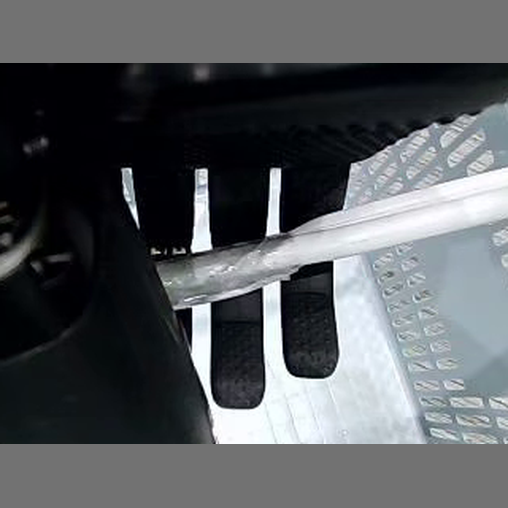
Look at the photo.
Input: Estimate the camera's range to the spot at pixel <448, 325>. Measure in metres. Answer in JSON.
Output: {"value_m": 0.353}
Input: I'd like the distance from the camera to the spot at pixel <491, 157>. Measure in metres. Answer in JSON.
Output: {"value_m": 0.290}
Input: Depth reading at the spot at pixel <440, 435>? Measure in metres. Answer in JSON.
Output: {"value_m": 0.389}
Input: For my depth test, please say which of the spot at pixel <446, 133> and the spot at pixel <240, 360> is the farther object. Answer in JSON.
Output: {"value": "spot at pixel <446, 133>"}
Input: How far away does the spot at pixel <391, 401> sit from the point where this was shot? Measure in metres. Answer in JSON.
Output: {"value_m": 0.423}
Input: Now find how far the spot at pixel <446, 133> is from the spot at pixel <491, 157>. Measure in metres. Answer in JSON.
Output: {"value_m": 0.034}
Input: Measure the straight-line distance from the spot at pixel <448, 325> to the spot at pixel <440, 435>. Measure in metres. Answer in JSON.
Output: {"value_m": 0.102}
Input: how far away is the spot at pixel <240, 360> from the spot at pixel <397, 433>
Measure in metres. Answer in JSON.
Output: {"value_m": 0.336}
